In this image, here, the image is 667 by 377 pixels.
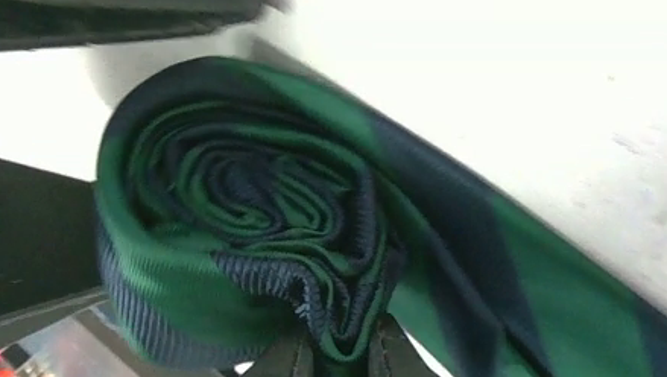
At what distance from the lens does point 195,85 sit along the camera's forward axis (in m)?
0.145

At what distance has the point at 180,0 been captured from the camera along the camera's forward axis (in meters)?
0.123

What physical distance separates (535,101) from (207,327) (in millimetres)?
75

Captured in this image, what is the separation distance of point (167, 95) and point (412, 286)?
0.068 meters

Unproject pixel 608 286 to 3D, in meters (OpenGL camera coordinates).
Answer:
(0.052, -0.018, -0.121)

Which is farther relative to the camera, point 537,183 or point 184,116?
point 184,116

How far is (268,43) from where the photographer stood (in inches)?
5.86

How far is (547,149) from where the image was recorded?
116 millimetres

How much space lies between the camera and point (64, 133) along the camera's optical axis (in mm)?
264

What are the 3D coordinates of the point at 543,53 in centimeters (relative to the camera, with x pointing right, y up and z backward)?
(3.3, 2.1, -10.6)

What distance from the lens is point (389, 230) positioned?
0.139 m

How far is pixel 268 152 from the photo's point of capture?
0.464 feet

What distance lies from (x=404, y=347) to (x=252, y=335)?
3.4cm

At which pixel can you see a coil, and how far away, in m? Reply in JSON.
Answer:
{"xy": [234, 228], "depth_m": 0.131}

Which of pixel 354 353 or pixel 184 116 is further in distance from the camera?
pixel 184 116

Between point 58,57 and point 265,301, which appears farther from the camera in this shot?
point 58,57

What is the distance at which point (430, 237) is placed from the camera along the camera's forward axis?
13.8 cm

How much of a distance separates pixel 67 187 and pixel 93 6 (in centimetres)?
8.8
